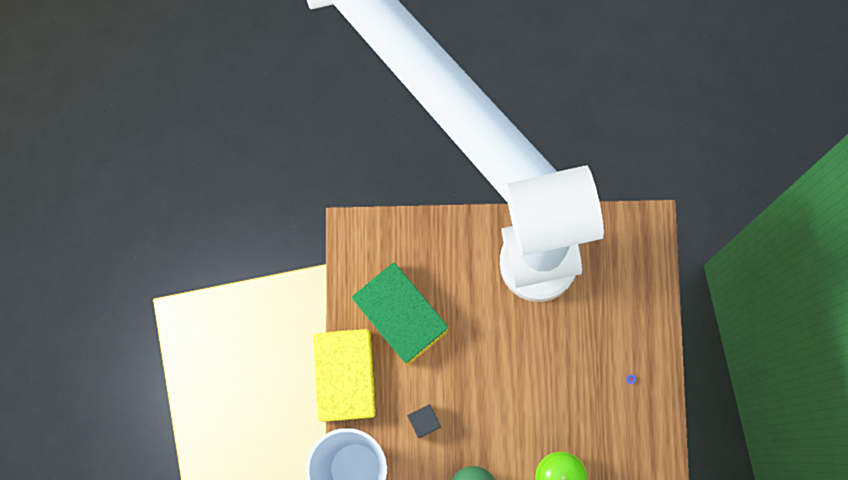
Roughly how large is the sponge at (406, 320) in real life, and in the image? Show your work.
Actual size ≈ 10.6 cm
Edges: (372, 279), (428, 346)
Size in the image = √((428 - 372)² + (346 - 279)²) = 87 px
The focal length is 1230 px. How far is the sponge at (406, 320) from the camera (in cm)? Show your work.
Depth = focal length × actual size / size in the image = 1230 × 10.6 / 87 = 149.9 cm
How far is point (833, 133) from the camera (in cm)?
241.7
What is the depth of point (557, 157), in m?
2.437
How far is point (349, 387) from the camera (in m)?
1.469
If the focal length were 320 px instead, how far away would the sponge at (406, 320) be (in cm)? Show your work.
Depth = focal length × actual size / size in the image = 320 × 10.6 / 87 = 39.0 cm
